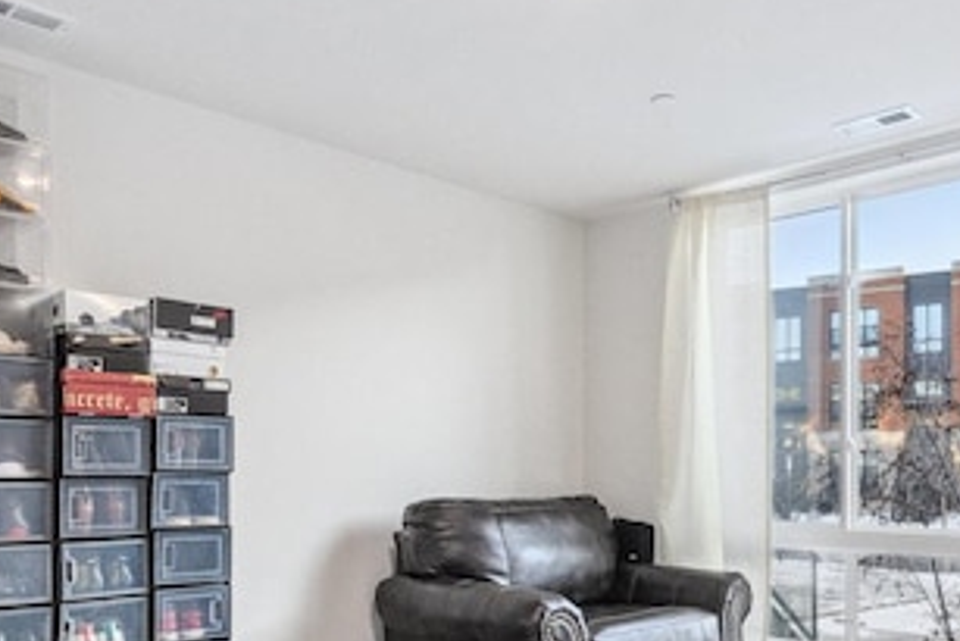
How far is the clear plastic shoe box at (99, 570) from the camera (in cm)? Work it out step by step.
Edge pixels: (59, 572), (148, 566)
Physical size ~ 27.6 cm
Size in pixels = sqrt((148 - 59)**2 + (572 - 566)**2) = 89 px
Focal length ~ 1030 px
Depth = focal length * physical size / size in pixels = 1030 * 27.6 / 89 = 319.4 cm
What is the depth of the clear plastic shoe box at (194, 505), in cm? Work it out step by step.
Edge pixels: (151, 501), (230, 501)
Physical size ~ 25.9 cm
Size in pixels = 230 - 151 = 79 px
Depth = focal length * physical size / size in pixels = 1030 * 25.9 / 79 = 337.7 cm
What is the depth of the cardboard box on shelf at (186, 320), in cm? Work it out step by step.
Edge pixels: (150, 315), (234, 325)
Physical size ~ 28.1 cm
Size in pixels = sqrt((234 - 150)**2 + (325 - 315)**2) = 85 px
Depth = focal length * physical size / size in pixels = 1030 * 28.1 / 85 = 340.5 cm
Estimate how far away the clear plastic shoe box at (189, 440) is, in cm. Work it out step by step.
Edge pixels: (154, 444), (233, 444)
Physical size ~ 25.9 cm
Size in pixels = 233 - 154 = 79 px
Depth = focal length * physical size / size in pixels = 1030 * 25.9 / 79 = 337.7 cm
